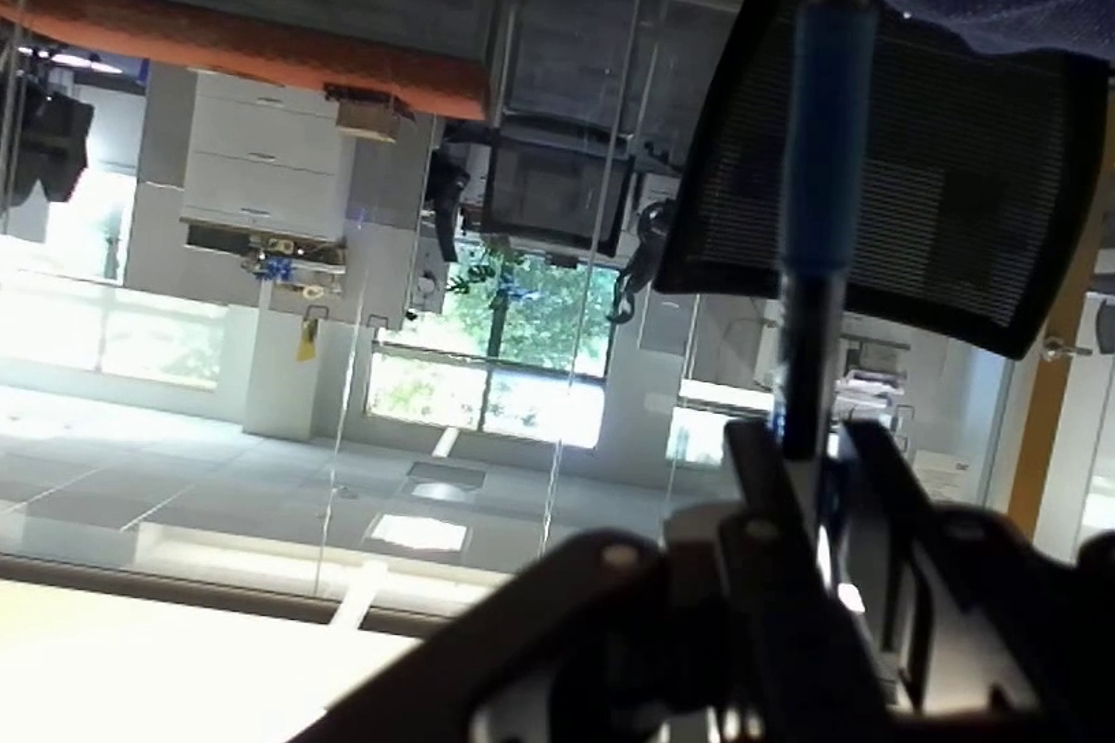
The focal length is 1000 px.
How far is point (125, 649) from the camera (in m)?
3.391
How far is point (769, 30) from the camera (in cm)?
98.9
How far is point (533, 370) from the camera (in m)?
5.396
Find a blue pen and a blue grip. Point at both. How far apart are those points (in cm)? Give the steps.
Blue pen: pixel (808, 362), depth ≈ 16.1 cm
Blue grip: pixel (832, 116), depth ≈ 15.2 cm
Difference across the image ≈ 3.7 cm
Depth difference = 16.1 − 15.2 = 0.9 cm
Straight-line distance = √(difference across the image² + depth difference²) = √(3.7² + 0.9²) = 3.8 cm
